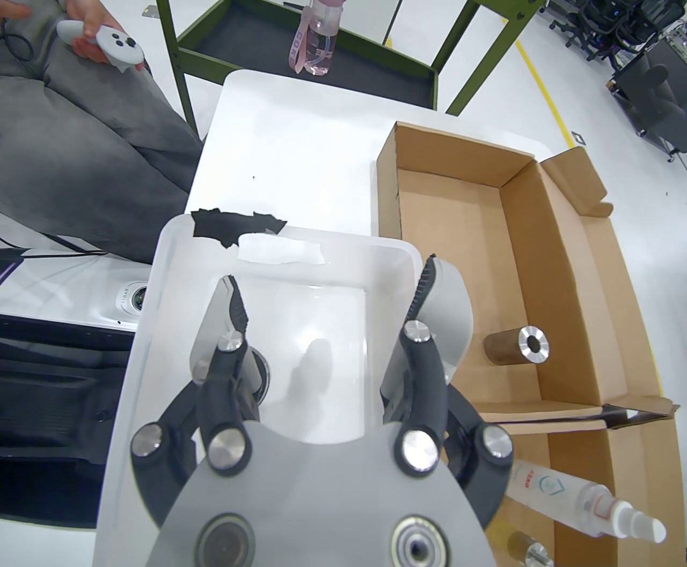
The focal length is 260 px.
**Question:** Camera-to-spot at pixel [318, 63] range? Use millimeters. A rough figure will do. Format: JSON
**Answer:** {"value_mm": 674}

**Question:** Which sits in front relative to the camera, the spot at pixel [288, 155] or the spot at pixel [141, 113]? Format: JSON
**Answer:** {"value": "spot at pixel [288, 155]"}

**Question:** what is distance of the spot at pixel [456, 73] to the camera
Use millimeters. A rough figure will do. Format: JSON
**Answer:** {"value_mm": 1626}

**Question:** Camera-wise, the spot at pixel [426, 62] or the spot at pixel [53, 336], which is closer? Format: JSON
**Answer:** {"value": "spot at pixel [53, 336]"}

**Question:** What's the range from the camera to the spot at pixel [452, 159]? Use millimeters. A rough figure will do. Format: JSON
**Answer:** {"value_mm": 347}

